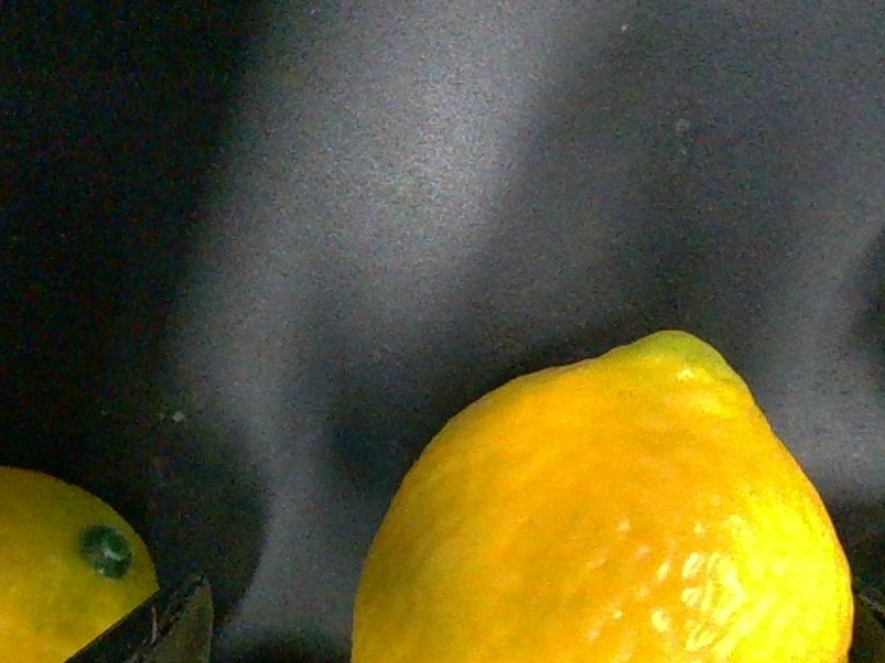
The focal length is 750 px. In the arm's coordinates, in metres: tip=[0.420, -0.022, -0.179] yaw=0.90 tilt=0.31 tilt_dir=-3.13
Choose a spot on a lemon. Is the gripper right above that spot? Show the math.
Lemon: at (604, 620)
Going straight down, the gripper lands at: (516, 601)
Offset right in the image: about 0.012 m
Offset up in the image: about 0.008 m, after correcting for the viewing angle (in raw pixels, the point is below the landing spot)
Image right, in the arm's axes = (cos(yaw), sin(yaw)) = (cos(0.90), sin(0.90)) = (0.622, 0.783)
Image up, in the arm's axes = (-sin(yaw), cos(yaw)) = (-0.783, 0.622)
Move = offset right * image right + offset up * image up = 0.012 * (0.622, 0.783) + 0.008 * (-0.783, 0.622) = (0.001, 0.014) m
Target = tip + move = (0.420, -0.022) + (0.001, 0.014) = (0.421, -0.008) m
Distance to move = sqrt(0.001^2 + 0.014^2) = 0.014 m
Lined up (within 0.02 m)? 0.014 < 0.02, so yes
